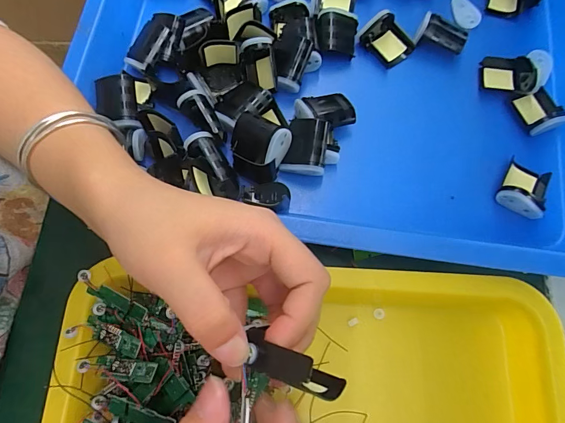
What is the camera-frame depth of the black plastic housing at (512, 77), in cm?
31.3
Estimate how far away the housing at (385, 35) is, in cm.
32.1
